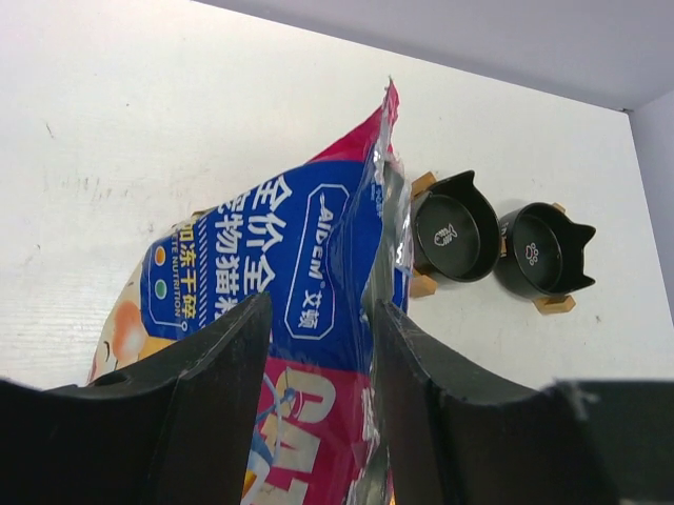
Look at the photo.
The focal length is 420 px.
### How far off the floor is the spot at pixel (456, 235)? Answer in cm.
Its height is 2.5 centimeters.

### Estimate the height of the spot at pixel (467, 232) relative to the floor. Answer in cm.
It's 2.5 centimeters up.

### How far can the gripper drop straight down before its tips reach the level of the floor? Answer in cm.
The drop is 29.4 centimeters.

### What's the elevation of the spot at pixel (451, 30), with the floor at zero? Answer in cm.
Its height is 5.4 centimeters.

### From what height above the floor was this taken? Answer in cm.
The camera is at 43.4 centimeters.

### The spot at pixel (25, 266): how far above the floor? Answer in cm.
It's 0.0 centimeters up.

